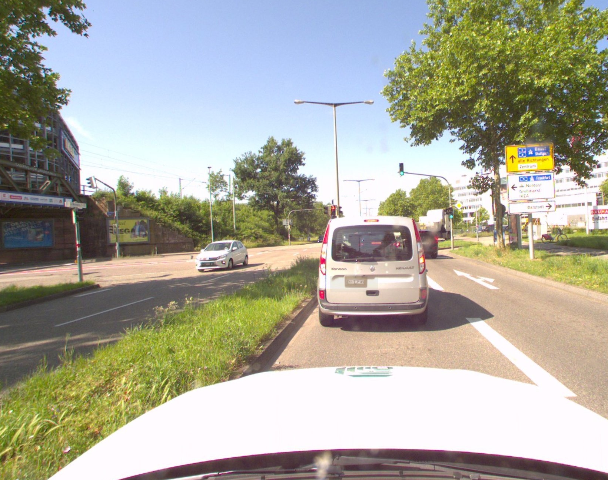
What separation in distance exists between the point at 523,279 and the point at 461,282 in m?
2.16

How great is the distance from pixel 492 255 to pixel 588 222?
17.1 meters

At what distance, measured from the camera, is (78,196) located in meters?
41.7

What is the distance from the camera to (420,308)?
5160 millimetres

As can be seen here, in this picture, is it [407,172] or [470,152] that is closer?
[470,152]

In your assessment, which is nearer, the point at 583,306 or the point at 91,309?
the point at 583,306

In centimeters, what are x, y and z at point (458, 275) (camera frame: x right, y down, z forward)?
(521, 118, 1139)

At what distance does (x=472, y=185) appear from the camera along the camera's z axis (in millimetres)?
18148

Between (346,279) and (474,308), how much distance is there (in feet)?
9.26

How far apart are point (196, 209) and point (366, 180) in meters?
26.7

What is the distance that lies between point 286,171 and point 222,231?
30.5 m

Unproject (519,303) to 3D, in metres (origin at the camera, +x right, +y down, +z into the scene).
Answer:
(4.40, 1.28, 6.75)

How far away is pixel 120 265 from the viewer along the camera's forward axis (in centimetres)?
2746

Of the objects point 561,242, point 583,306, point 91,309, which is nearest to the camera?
point 583,306

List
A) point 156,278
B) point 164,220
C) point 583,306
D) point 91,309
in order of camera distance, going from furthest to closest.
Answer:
point 164,220 → point 156,278 → point 91,309 → point 583,306

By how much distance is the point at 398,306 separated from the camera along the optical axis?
524cm

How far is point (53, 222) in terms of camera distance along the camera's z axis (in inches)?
1582

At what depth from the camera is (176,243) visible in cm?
4447

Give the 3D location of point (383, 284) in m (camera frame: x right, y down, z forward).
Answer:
(1.24, 0.67, 5.35)

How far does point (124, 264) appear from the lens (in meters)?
28.8

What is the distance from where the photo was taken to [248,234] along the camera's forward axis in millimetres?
51486

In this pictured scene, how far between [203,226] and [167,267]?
2497 centimetres
